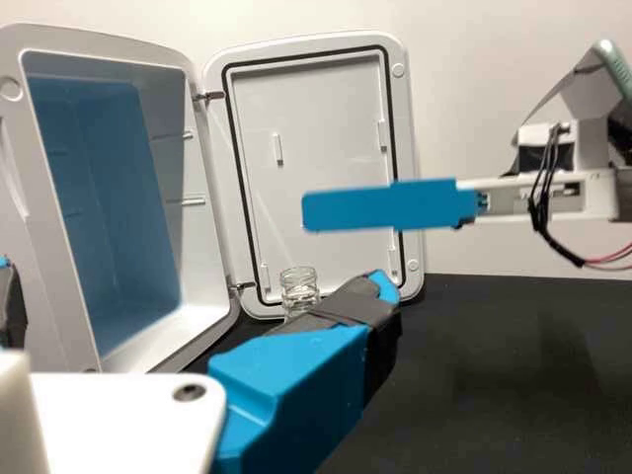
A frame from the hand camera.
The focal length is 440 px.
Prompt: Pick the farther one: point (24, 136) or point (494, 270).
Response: point (494, 270)

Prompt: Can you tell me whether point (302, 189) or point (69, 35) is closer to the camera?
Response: point (69, 35)

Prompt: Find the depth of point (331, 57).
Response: roughly 55.2 centimeters

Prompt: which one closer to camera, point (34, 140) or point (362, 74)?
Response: point (34, 140)

